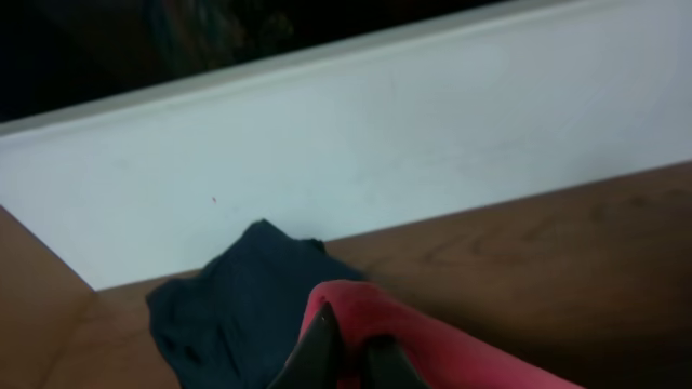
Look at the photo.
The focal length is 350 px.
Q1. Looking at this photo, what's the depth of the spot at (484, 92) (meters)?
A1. 0.583 m.

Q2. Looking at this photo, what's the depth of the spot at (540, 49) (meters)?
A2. 0.549 m.

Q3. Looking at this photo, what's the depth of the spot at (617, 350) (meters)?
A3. 0.482 m.

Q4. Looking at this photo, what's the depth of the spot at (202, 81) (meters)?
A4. 0.558 m.

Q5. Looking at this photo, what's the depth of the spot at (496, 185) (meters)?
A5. 0.711 m.

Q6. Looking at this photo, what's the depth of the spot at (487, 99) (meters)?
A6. 0.591 m.

